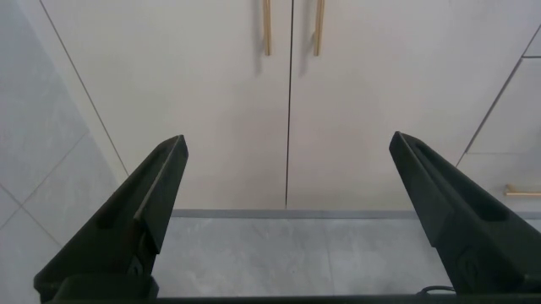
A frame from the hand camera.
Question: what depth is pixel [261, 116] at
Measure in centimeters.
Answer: That's 53.9 cm.

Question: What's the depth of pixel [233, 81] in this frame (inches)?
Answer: 19.2 in, roughly.

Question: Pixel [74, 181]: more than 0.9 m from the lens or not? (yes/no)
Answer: no

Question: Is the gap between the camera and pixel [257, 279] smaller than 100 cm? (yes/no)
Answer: yes

